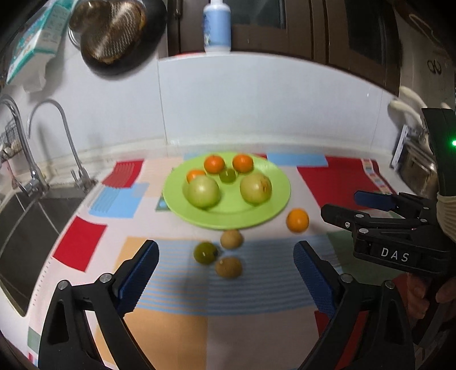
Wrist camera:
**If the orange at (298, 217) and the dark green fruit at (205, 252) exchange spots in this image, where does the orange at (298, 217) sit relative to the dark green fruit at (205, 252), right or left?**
left

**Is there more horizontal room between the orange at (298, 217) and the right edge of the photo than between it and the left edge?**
no

